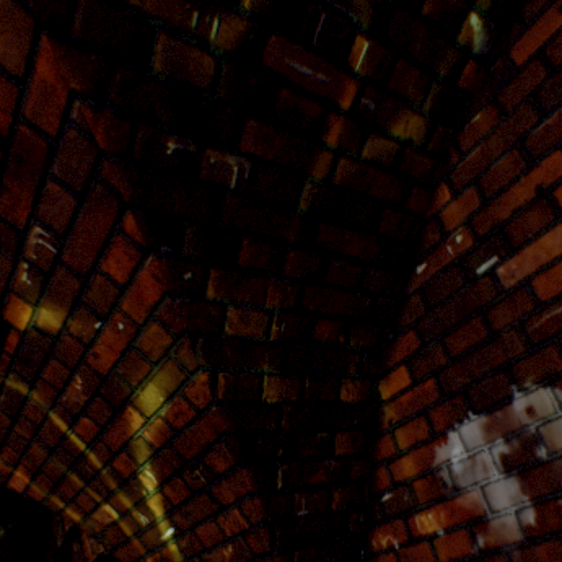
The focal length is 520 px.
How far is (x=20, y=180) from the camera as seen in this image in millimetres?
1305

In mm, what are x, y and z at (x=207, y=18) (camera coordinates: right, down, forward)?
(-153, -538, 1225)

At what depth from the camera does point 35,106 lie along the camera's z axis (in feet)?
3.87

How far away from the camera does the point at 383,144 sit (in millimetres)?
1593

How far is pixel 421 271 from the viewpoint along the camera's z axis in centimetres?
174

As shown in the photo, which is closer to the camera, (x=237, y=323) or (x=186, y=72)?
(x=186, y=72)

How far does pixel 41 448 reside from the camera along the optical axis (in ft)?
6.70

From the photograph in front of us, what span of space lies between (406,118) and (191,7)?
2.24ft

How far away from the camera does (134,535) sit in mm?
1971

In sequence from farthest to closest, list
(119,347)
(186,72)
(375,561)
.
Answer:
(375,561), (119,347), (186,72)

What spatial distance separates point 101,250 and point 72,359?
48 centimetres

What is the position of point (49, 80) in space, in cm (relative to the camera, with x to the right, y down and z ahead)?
(-46, -38, 113)

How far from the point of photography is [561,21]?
1.51m

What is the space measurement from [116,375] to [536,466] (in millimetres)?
1235

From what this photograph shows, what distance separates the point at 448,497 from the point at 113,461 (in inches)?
46.4

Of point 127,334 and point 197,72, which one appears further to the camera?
point 127,334

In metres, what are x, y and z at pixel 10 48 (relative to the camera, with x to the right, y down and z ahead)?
(-0.52, -0.43, 1.12)

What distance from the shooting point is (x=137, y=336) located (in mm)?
1453

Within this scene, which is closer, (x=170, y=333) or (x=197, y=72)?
(x=197, y=72)

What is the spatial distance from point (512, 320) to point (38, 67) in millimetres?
1282

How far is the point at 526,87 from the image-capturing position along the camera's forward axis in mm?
1557

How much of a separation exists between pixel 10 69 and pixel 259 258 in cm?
68

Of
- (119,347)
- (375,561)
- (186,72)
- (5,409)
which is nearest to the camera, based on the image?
(186,72)
